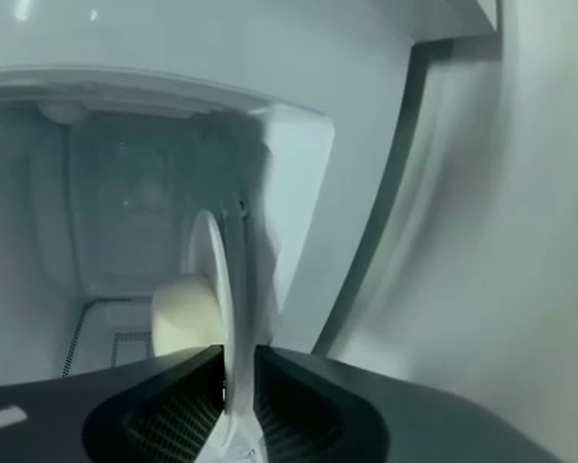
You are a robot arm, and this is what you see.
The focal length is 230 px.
- Find the distance between the spot at (422, 274) and the spot at (91, 365). In centimetres, please. Leave out the unit.
= 34.1
- What distance is the spot at (316, 248) from the camera at in centimetres? Leave out the unit.
= 9.0
- Which of the spot at (119, 229) and the spot at (422, 274) is at the greater distance from the camera?
= spot at (119, 229)
